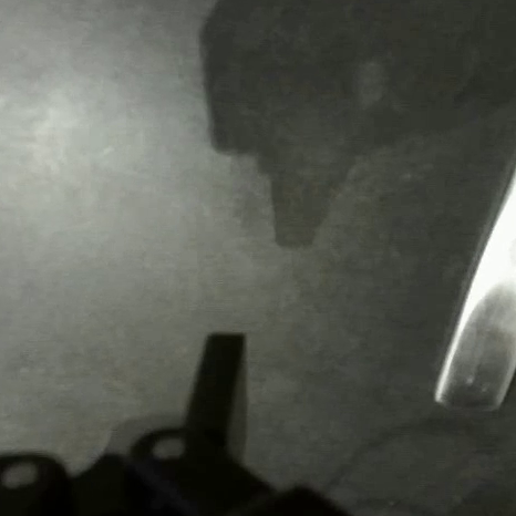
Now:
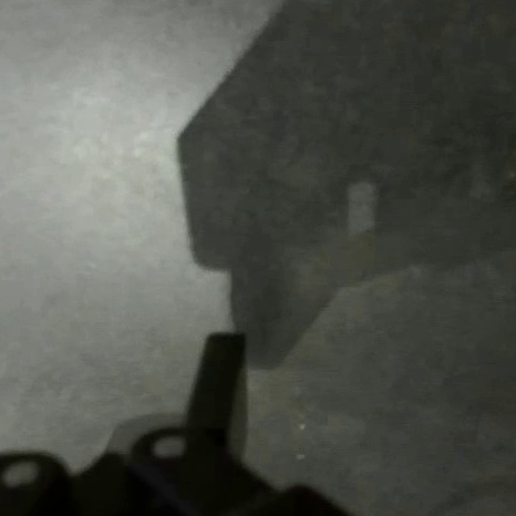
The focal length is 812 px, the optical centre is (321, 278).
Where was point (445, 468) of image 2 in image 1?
[364, 417]
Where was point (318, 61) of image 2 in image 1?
[252, 88]
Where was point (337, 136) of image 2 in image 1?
[268, 147]
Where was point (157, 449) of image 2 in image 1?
on the gripper
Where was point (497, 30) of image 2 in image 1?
[392, 63]
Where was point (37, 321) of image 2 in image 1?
[14, 308]
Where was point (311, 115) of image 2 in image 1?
[247, 131]
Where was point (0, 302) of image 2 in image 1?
out of view
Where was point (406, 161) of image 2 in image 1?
[325, 166]
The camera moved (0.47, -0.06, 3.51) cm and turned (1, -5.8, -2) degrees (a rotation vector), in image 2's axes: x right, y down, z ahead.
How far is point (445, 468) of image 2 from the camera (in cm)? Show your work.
Match in image 1: (364, 417)
Lens distortion: small
Corrected for the turn = (364, 417) rotated by (-1, 5.8, 2) degrees = (442, 436)
Shift in y = 436 - 468 = -32 px
Pixels from centre = 436 - 278 = 158 px
Depth = (focal length × move down - pixels from centre × move ahead) / shift = (812 × (-0.06) - 158 × 3.51) / (-32) = (-48.72 - 554.58) / (-32) = -603.3 / (-32) = 18.9 cm
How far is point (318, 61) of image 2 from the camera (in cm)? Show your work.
Match in image 1: (252, 88)
Lens distortion: small
Corrected for the turn = (252, 88) rotated by (-1, 5.8, 2) degrees = (341, 103)
Shift in y = 103 - 61 = 42 px
Pixels from centre = 103 - 278 = -175 px
Depth = (focal length × move down - pixels from centre × move ahead) / shift = (812 × (-0.06) - (-175) × 3.51) / 42 = (-48.72 - (-614.25)) / 42 = 565.53 / 42 = 13.5 cm
